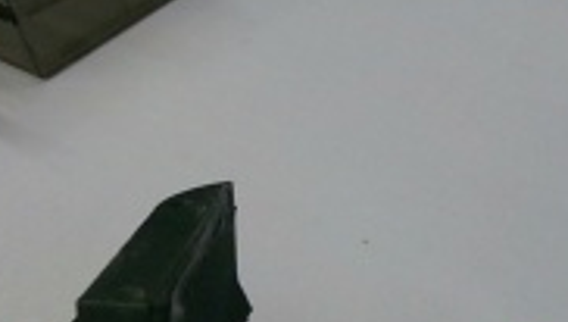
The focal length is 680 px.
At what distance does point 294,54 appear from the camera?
35.7 cm

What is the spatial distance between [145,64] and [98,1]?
1.65 inches

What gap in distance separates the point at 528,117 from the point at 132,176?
0.580 feet

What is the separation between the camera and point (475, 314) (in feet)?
0.735

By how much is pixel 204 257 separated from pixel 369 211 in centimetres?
19.1

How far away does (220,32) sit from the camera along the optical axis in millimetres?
381

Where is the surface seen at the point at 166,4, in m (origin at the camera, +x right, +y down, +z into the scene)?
(-0.067, -0.091, 0.412)

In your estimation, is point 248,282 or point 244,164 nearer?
point 248,282

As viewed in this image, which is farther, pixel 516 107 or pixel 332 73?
pixel 332 73

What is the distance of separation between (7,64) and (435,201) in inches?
9.61

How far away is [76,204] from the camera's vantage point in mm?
291

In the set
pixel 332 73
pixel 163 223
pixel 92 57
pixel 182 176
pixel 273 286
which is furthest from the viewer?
pixel 92 57

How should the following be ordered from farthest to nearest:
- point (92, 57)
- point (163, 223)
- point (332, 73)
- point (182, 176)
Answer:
1. point (92, 57)
2. point (332, 73)
3. point (182, 176)
4. point (163, 223)

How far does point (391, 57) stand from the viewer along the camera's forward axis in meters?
0.346

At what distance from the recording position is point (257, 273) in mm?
250

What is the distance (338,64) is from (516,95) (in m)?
0.090

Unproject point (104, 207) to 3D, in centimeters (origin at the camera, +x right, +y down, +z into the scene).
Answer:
(-7.2, 1.9, 28.8)

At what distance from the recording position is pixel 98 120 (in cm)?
33.4

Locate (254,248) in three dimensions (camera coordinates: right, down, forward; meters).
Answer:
(-0.010, 0.033, 0.260)

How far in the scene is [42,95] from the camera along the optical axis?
35.5 cm

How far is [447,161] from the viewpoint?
28.4cm

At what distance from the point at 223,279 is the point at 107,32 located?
319 millimetres

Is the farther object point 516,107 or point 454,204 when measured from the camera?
point 516,107
